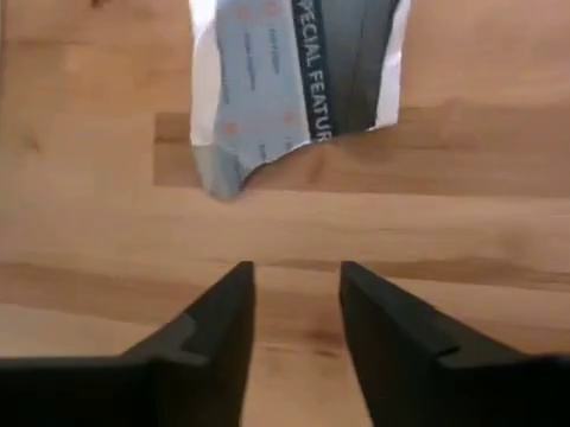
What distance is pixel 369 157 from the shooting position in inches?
8.02

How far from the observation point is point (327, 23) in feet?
0.664

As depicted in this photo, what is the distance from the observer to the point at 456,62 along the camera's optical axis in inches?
7.60

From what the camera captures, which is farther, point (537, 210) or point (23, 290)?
point (23, 290)

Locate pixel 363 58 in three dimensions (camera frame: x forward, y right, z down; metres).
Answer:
(0.194, 0.039, -0.078)

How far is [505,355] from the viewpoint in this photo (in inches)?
2.47

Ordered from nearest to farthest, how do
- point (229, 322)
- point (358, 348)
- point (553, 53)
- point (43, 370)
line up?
point (43, 370), point (229, 322), point (358, 348), point (553, 53)

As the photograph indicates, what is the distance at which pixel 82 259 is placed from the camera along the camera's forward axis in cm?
24.3

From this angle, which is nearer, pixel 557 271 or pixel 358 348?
pixel 358 348

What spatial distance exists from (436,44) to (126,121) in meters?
0.180

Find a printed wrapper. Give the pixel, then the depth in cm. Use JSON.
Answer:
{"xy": [295, 84], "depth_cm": 20.7}

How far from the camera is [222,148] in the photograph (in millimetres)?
215

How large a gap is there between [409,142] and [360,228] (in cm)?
5.0

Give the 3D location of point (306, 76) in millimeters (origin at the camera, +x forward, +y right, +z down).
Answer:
(206, 12, -73)

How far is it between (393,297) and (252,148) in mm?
147

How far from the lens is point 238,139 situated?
0.213 m

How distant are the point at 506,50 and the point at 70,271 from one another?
0.919 ft

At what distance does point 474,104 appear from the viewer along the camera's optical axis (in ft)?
0.631
